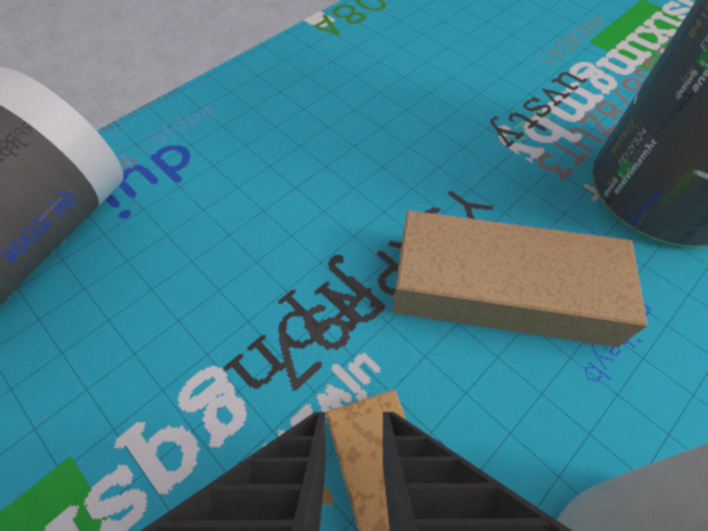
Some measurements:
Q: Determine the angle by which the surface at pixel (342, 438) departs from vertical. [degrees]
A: 90
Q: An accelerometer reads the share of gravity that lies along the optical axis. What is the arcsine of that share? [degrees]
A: 59
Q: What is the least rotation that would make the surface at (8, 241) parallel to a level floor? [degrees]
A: 80
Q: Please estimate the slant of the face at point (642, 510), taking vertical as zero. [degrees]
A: 2
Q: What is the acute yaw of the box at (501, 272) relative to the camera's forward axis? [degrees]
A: 81
